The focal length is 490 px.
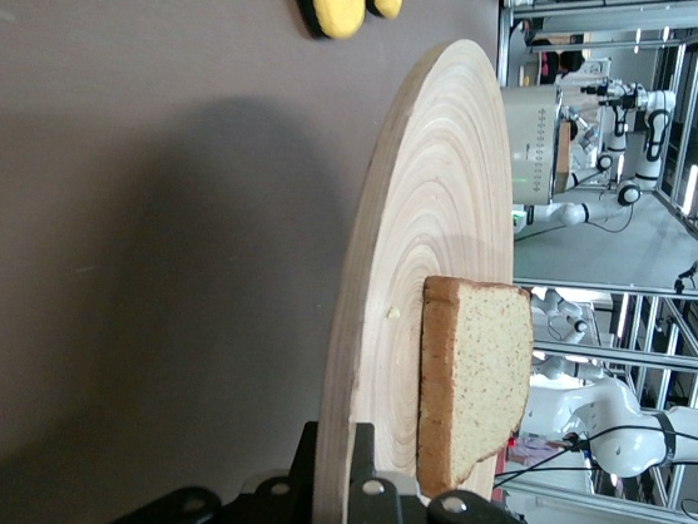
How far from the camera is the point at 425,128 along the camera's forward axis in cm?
18.8

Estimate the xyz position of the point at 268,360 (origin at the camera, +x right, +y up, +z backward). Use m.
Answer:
(-0.046, -0.057, -0.284)

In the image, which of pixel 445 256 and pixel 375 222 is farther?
pixel 445 256

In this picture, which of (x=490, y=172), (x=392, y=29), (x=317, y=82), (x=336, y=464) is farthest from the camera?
(x=392, y=29)

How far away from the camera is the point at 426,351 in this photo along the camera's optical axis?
217 mm

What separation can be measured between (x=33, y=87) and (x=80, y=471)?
0.124 metres

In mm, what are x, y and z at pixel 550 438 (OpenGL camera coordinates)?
(431, -376, -1010)

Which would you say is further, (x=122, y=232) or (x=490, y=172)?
(x=490, y=172)

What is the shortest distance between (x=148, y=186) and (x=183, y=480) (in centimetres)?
13.1

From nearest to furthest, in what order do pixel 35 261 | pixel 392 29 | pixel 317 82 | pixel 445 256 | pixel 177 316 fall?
pixel 35 261
pixel 177 316
pixel 445 256
pixel 317 82
pixel 392 29

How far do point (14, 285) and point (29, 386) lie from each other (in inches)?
1.23

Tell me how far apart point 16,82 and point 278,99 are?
0.499 ft

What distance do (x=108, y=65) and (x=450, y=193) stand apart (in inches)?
5.90

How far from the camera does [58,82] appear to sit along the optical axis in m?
0.150

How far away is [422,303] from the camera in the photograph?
22.0cm

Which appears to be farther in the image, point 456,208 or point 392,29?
point 392,29

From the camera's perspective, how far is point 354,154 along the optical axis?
0.392 metres

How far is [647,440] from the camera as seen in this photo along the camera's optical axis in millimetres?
947

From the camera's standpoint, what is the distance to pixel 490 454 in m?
0.252

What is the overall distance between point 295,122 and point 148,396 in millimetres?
177

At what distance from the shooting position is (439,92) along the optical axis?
0.187m

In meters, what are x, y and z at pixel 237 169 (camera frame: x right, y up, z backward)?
(-0.055, 0.045, -0.242)

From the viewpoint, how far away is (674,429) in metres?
0.952
